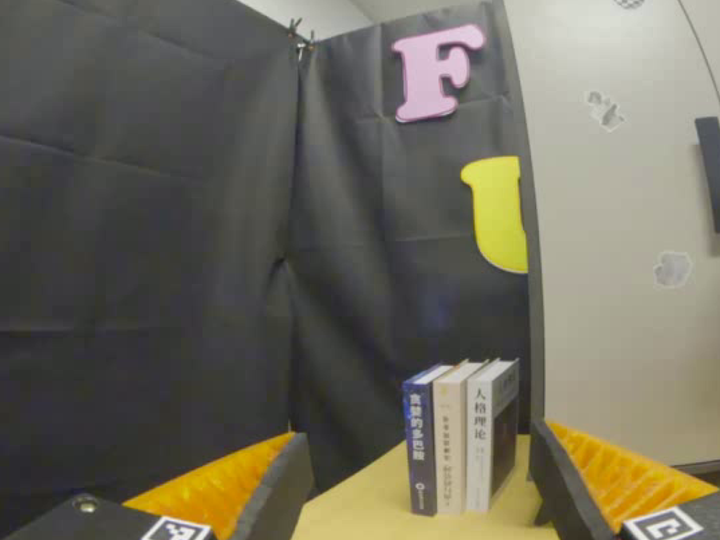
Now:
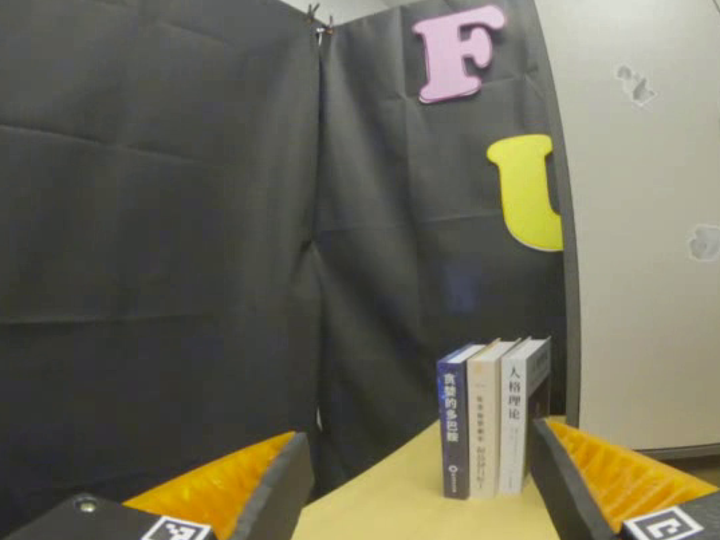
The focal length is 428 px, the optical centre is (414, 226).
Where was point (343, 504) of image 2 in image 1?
[312, 518]
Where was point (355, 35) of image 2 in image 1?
[335, 52]
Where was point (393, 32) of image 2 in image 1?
[373, 50]
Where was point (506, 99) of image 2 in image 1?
[481, 121]
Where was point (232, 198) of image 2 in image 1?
[207, 213]
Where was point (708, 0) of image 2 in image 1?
[684, 24]
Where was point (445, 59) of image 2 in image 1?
[423, 79]
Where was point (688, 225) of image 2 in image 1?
[654, 251]
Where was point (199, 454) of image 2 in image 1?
[170, 467]
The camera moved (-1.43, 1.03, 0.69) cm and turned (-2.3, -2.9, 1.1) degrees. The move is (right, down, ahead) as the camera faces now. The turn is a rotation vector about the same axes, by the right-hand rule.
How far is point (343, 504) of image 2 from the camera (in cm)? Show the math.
Same point in image 1: (312, 518)
Lens distortion: too large to triangulate
Estimated depth ~ 59.7 cm
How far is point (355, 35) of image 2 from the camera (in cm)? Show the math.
Same point in image 1: (335, 52)
Lens distortion: too large to triangulate
Estimated depth ~ 137.6 cm
